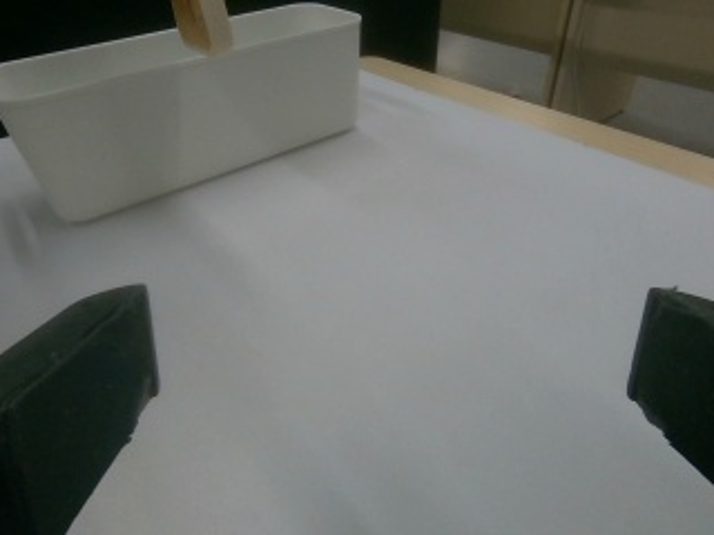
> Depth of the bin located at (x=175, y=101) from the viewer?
33.5 cm, roughly.
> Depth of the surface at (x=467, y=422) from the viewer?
21.2 cm, roughly.
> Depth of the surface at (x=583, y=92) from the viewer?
175.3 cm, roughly.
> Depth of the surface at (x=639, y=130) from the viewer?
195.6 cm, roughly.
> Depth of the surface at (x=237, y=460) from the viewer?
20.1 cm, roughly.
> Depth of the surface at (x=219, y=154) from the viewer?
37.7 cm, roughly.
